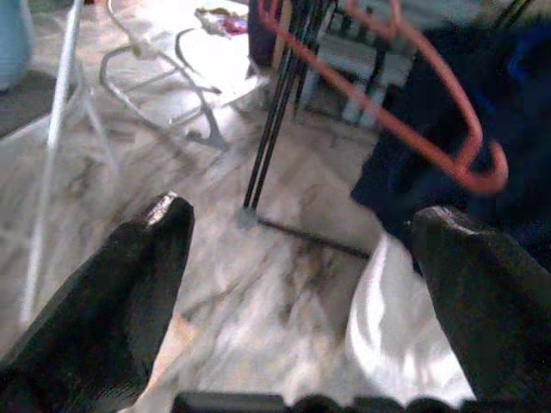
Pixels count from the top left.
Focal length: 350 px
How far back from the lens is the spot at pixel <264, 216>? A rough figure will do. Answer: 109 centimeters
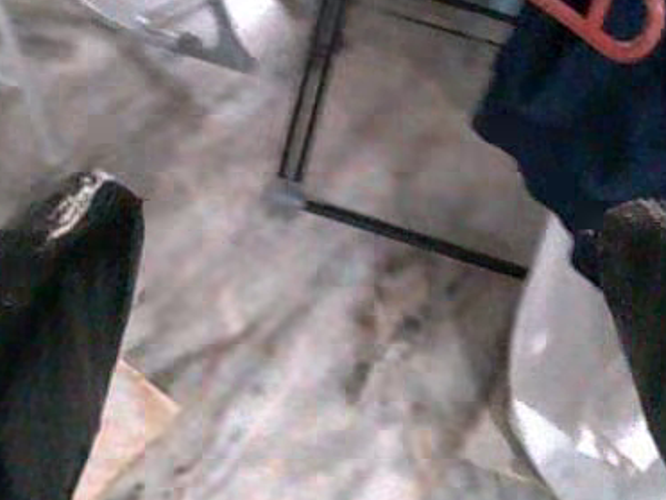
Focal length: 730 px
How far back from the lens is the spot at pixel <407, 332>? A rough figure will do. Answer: 102 centimeters
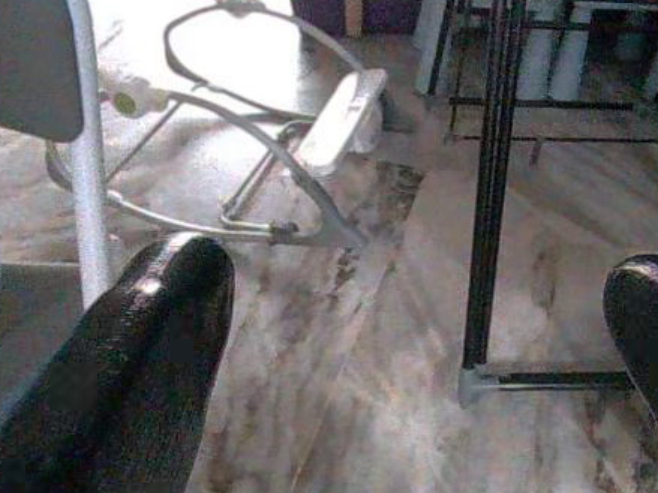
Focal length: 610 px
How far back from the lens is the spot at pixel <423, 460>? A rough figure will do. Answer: 82 centimeters
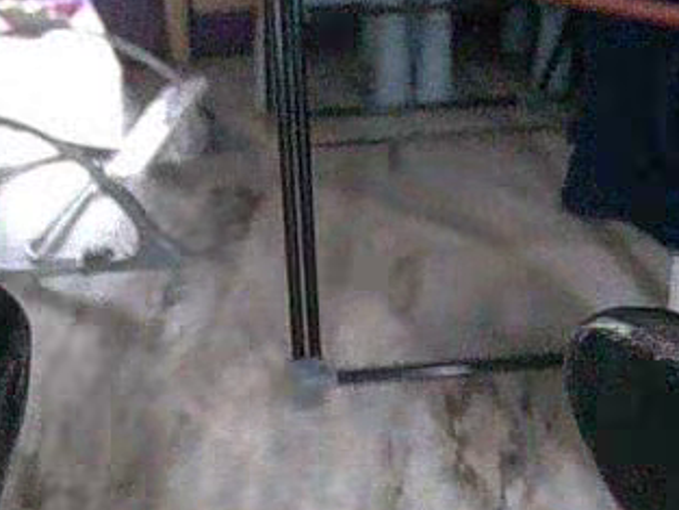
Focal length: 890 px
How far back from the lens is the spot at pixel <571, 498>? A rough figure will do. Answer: 104 centimeters
